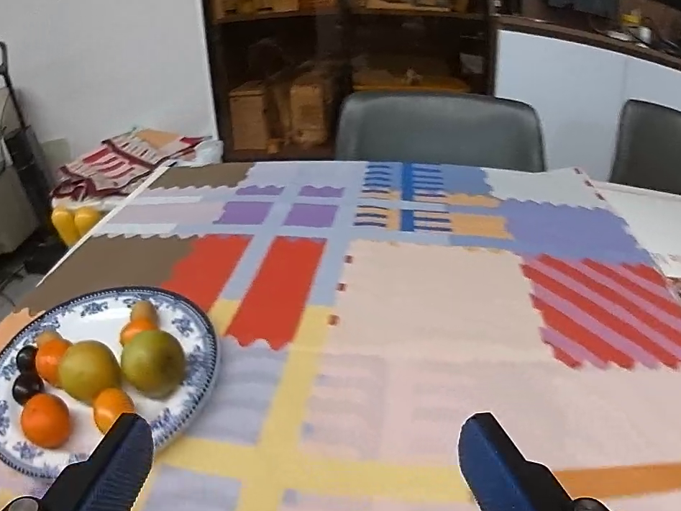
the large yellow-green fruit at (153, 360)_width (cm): 4.8
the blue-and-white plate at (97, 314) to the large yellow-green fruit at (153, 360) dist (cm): 13.9
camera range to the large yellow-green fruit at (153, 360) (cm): 29.4
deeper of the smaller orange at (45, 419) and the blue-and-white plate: blue-and-white plate
